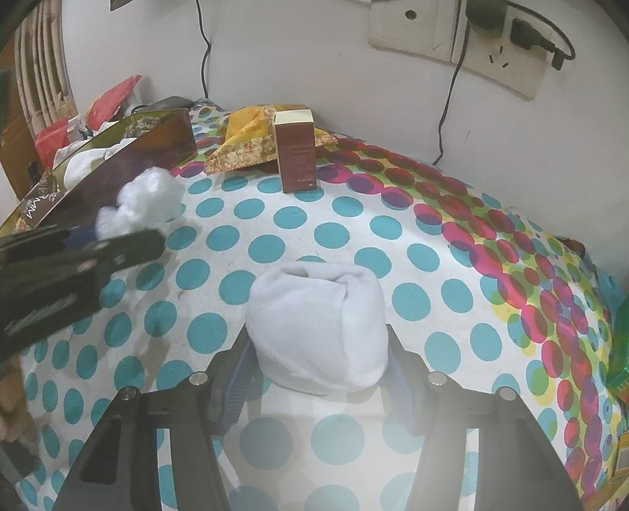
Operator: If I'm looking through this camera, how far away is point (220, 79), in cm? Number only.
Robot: 33.4
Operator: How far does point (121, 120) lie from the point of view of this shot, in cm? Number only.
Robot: 25.2
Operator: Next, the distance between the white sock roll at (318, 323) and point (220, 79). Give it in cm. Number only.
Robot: 43.7
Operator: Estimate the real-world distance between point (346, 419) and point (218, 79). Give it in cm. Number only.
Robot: 47.9
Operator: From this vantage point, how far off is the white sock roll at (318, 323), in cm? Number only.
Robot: 8.4
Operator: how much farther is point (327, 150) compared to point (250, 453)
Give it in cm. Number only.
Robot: 17.0
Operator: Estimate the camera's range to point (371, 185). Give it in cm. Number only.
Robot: 21.4
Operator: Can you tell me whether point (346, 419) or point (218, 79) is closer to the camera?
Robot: point (346, 419)
